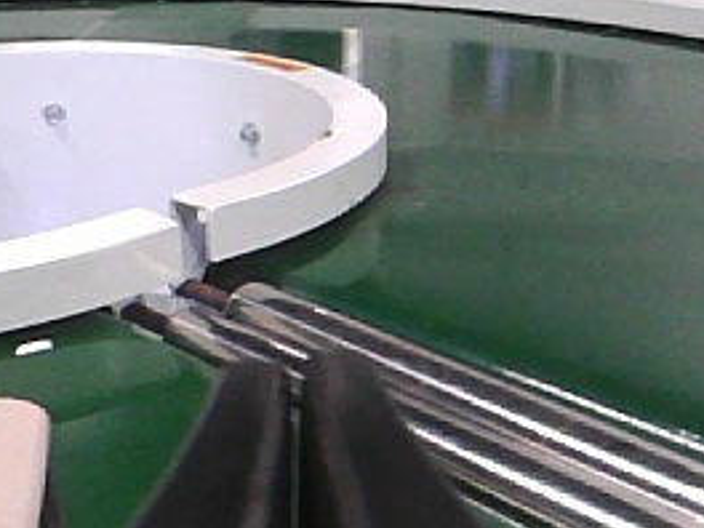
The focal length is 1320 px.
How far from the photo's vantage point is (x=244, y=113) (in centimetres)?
109.7

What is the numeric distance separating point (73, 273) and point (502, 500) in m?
0.254

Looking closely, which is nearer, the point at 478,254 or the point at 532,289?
the point at 532,289

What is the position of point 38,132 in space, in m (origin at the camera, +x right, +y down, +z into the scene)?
(-0.281, -0.118, 1.164)

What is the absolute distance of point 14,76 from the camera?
114.6 cm

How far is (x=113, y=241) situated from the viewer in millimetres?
674

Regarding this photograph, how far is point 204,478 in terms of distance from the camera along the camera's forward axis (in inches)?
3.87

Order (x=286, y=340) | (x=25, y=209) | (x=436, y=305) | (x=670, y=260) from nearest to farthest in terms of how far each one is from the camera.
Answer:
1. (x=286, y=340)
2. (x=436, y=305)
3. (x=670, y=260)
4. (x=25, y=209)

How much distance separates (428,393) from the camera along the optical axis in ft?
1.978

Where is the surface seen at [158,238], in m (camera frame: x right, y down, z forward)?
(-0.101, -0.013, 0.691)

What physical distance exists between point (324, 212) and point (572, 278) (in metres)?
0.153

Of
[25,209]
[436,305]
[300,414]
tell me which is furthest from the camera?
[25,209]

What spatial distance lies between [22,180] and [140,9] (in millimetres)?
495

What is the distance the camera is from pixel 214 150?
1122mm

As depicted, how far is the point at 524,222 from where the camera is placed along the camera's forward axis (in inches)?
32.41

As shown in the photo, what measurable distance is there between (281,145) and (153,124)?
6.04 inches

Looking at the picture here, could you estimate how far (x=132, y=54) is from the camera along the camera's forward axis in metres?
1.146

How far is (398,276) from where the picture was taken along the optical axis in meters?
0.746

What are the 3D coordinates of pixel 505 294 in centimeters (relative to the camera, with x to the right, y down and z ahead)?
(8.2, 1.6, 71.7)

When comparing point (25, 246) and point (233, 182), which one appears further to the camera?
point (233, 182)

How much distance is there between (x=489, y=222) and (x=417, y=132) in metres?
0.236

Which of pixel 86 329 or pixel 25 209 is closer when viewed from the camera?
pixel 86 329

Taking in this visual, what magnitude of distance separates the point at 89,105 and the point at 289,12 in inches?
19.32
